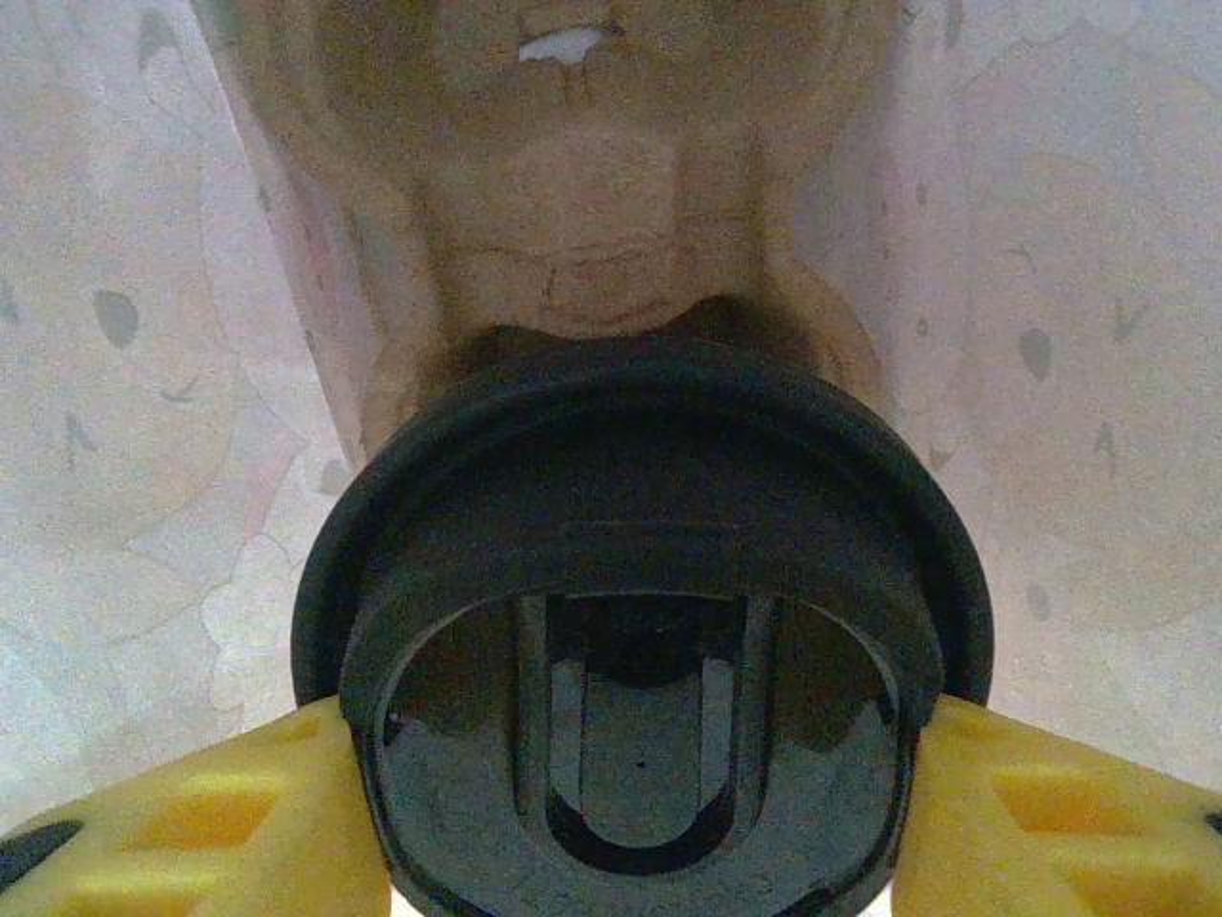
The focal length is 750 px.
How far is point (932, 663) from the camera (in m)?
0.077
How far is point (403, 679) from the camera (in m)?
0.076
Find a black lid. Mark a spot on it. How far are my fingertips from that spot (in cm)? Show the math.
Where the fingertips would meet: pixel (630, 741), depth ≈ 9.3 cm
Black lid: pixel (642, 606), depth ≈ 7.6 cm
Forward = object depth - fingertip depth = 7.6 - 9.3 = -1.7 cm
Right of the fingertips ≈ 0.1 cm
Down from the fingertips ≈ -2.0 cm
Straight-line distance = √(forward² + right² + down²) = √((-1.7)² + 0.1² + (-2.0)²) = 2.6 cm
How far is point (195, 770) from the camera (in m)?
0.072
